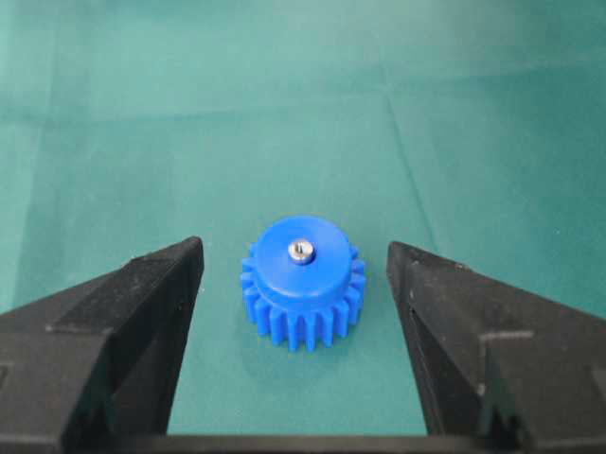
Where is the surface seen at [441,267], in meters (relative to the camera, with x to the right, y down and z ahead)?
(0.030, 0.007, 0.130)

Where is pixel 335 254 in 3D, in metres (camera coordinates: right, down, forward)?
(0.018, 0.009, 0.305)

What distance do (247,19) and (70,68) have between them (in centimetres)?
14.1

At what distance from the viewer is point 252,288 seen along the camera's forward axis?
311 mm

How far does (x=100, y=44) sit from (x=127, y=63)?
3.3 cm

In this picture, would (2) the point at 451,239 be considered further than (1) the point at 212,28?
No

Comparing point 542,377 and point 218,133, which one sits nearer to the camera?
point 542,377

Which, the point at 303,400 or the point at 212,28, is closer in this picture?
the point at 303,400

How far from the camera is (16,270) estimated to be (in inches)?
13.86

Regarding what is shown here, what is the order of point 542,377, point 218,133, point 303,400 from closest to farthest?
point 542,377 → point 303,400 → point 218,133

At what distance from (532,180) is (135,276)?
32.6 centimetres

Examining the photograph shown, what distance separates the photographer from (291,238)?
1.022ft

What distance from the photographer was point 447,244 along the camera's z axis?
0.360 m

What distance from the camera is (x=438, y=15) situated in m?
0.487

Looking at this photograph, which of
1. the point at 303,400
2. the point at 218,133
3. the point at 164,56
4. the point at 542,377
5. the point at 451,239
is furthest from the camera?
the point at 164,56

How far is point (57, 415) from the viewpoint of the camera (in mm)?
80

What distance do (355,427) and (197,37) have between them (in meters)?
0.321

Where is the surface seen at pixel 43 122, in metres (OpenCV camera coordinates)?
(-0.176, -0.078, 0.422)

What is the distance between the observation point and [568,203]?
14.83 inches

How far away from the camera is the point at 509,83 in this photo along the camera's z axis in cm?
44.1

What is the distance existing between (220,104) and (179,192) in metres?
0.082

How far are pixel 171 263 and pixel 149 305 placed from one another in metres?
0.017

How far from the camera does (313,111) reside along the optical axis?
42.7 cm
